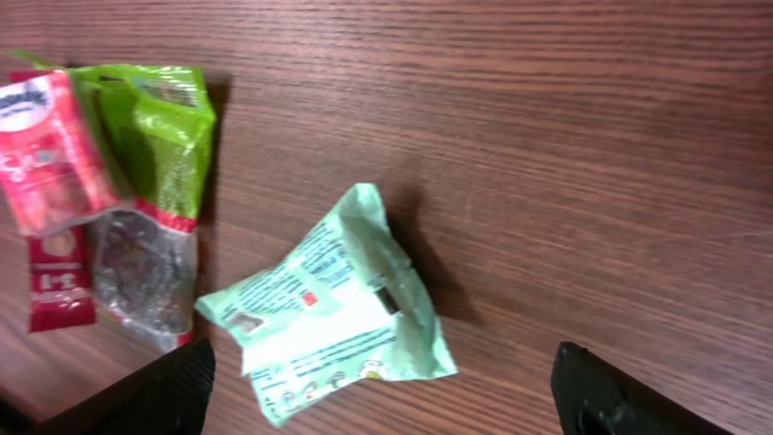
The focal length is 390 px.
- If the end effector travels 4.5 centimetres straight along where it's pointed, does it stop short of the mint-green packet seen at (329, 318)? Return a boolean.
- true
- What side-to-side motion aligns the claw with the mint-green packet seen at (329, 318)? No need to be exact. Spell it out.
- two centimetres to the left
